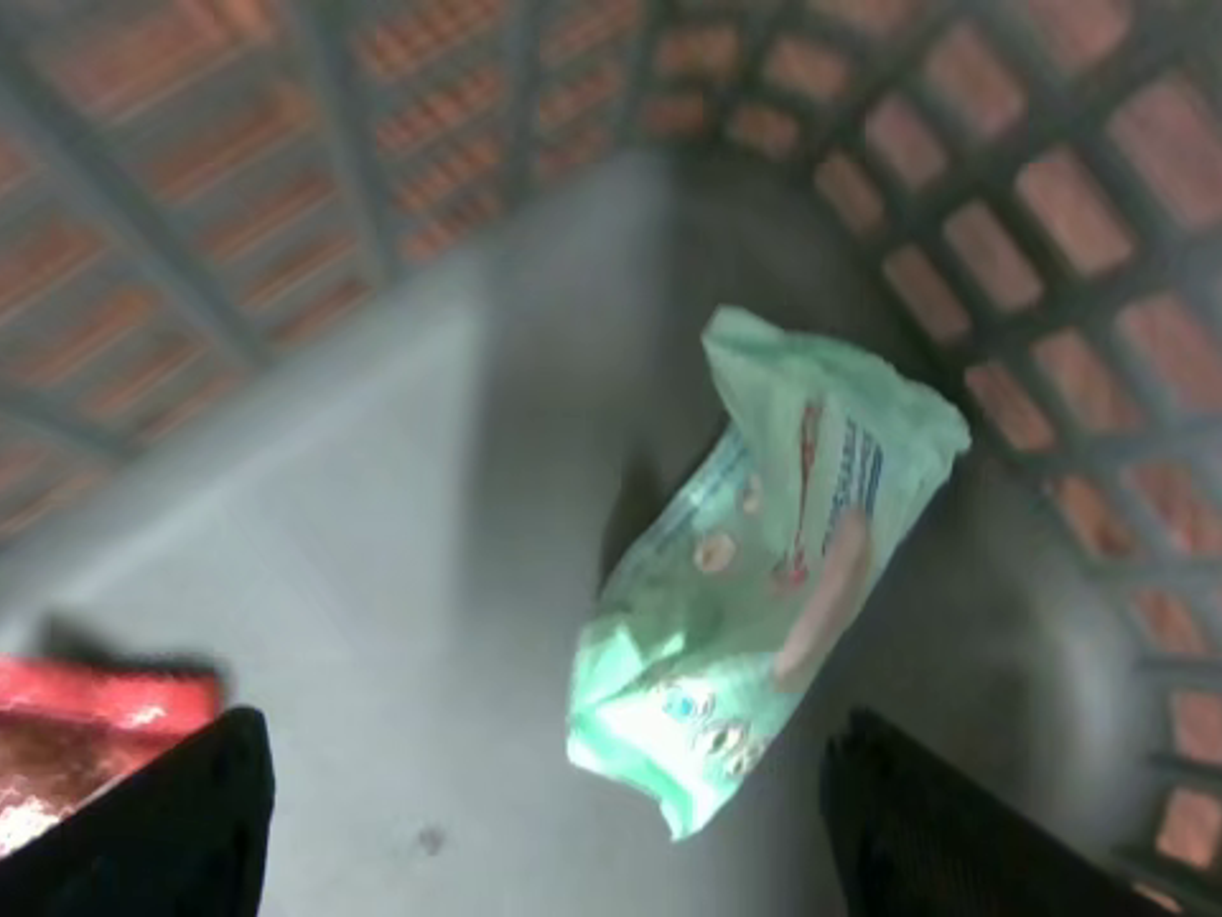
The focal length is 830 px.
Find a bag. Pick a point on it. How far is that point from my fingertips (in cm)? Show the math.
Where the fingertips would meet: at (539, 752), depth ≈ 9.5 cm
Bag: at (739, 582), depth ≈ 18.2 cm
Ahead = object depth - fingertip depth = 18.2 - 9.5 = 8.7 cm
Right of the fingertips ≈ 4.3 cm
Down from the fingertips ≈ -0.7 cm
Distance = √(ahead² + right² + down²) = √(8.7² + 4.3² + (-0.7)²) = 9.7 cm
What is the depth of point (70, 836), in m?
0.06
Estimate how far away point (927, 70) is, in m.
0.17
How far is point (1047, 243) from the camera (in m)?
0.17
